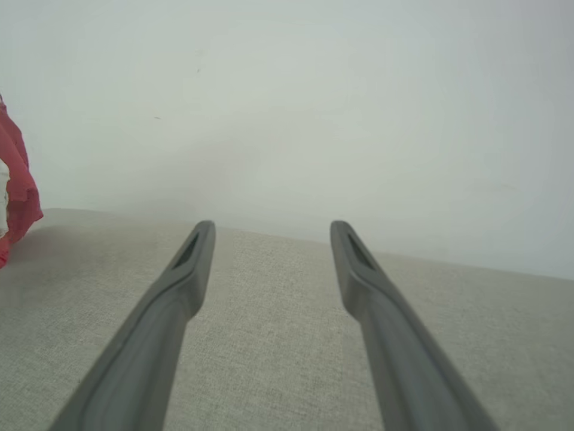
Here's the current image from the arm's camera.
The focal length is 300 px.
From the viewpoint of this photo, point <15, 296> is 301 mm away.
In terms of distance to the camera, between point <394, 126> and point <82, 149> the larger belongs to point <82, 149>.
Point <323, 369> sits 235 mm from the camera.
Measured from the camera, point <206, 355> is 243 mm away.
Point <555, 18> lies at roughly 393 mm from the camera.
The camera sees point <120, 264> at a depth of 366 mm.
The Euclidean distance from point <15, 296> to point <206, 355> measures 245 mm.
